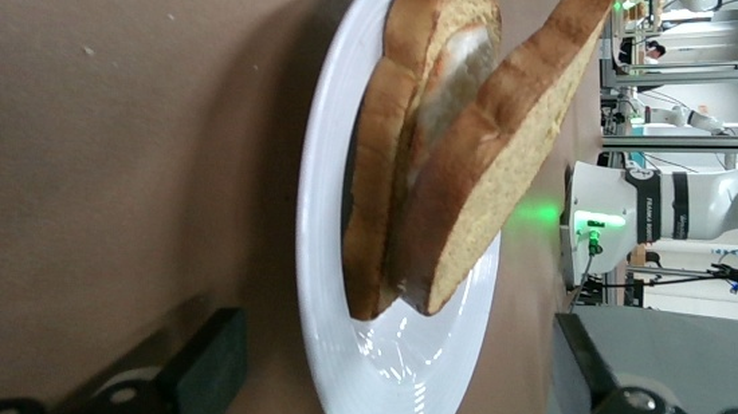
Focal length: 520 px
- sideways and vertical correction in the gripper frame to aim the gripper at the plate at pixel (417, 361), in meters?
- Right 0.003 m and down 0.046 m.
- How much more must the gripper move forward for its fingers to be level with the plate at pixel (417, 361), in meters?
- 0.076 m.
